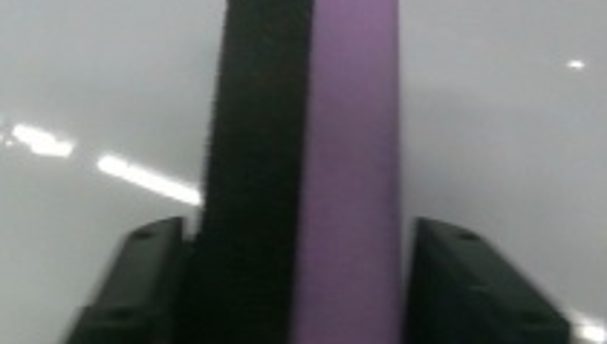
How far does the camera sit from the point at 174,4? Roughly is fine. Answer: ~18 centimetres.
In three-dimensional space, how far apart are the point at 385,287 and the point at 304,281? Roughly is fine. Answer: ~1 centimetre.
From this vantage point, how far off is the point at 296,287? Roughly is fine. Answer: ~8 centimetres.
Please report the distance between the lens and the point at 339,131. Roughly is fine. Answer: ~9 centimetres.
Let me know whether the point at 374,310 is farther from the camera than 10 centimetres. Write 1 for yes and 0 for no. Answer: 0
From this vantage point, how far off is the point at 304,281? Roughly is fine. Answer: ~8 centimetres.
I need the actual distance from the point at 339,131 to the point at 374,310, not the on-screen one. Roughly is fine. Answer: ~3 centimetres.
